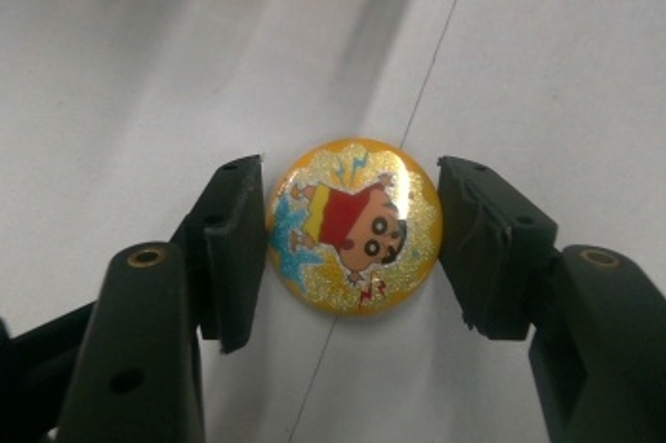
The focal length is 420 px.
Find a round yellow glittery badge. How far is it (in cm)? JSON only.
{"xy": [353, 220], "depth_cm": 10.3}
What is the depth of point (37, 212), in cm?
10.8
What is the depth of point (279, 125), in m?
0.114
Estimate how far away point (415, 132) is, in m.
0.117
